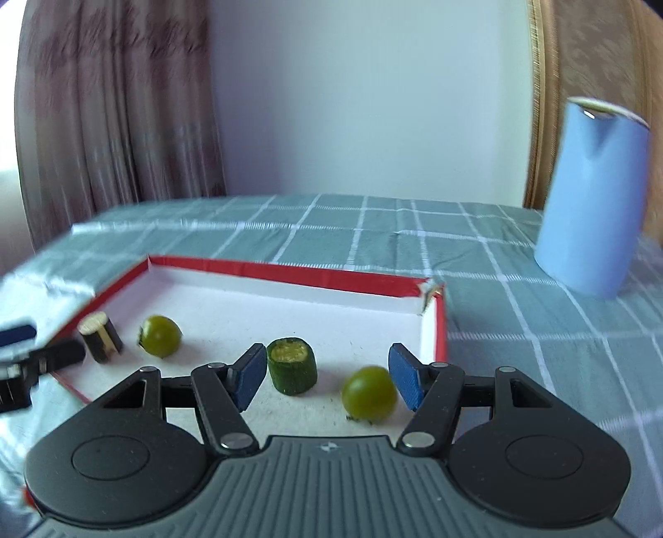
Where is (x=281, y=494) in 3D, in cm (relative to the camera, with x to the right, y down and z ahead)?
(-0.8, 3.7, 4.3)

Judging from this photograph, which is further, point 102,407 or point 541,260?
point 541,260

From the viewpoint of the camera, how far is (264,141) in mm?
1165

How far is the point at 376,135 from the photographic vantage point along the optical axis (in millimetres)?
973

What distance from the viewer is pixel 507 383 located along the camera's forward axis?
0.075 m

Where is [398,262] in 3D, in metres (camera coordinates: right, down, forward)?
(0.082, -0.018, 0.361)

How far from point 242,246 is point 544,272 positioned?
16.18 inches

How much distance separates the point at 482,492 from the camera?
0.127 ft

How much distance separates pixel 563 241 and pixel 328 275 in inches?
11.58

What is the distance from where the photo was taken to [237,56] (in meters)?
1.000

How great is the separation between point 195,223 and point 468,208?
0.498 m

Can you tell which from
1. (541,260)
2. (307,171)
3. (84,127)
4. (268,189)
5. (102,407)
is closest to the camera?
(102,407)

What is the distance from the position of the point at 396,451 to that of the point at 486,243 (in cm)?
41.4

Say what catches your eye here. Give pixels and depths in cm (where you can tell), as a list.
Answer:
- shallow red box (435,331): 21.7 cm
- round green fruit (161,336): 22.6 cm
- dark cylinder (101,337): 21.6 cm
- green cucumber chunk (291,372): 19.4 cm
- blue jug (592,198)

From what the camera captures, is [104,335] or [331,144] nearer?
[104,335]

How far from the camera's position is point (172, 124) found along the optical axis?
104.7 centimetres

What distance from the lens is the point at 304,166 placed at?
1.147 m

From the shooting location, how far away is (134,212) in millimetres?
612
